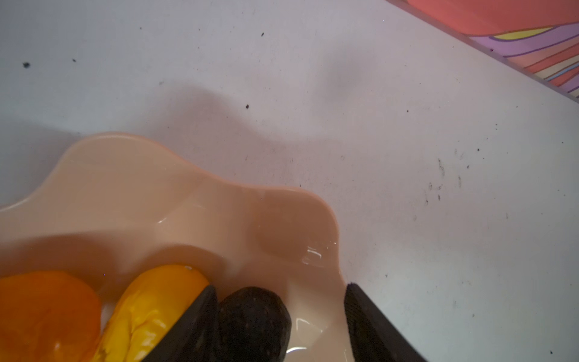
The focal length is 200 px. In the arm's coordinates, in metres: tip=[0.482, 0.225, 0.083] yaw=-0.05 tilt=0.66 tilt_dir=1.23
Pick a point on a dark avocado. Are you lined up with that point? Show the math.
Dark avocado: pixel (253, 320)
Going straight down, the gripper lands at: (262, 267)
Offset right in the picture ≈ -0.009 m
Offset up in the picture ≈ -0.015 m
Picture right, in the arm's axes = (cos(yaw), sin(yaw)) = (cos(-0.05), sin(-0.05)) = (0.999, -0.050)
Picture up, in the arm's axes = (-sin(yaw), cos(yaw)) = (0.050, 0.999)
Move = offset right × picture right + offset up × picture up = -0.009 × (0.999, -0.050) + (-0.015) × (0.050, 0.999) = (-0.010, -0.015) m
Goal = tip + move = (0.482, 0.225) + (-0.010, -0.015) = (0.472, 0.210) m
Length of the move = √((-0.010)² + (-0.015)²) = 0.018 m
Lined up (within 0.02 m)? 0.018 < 0.02, so yes
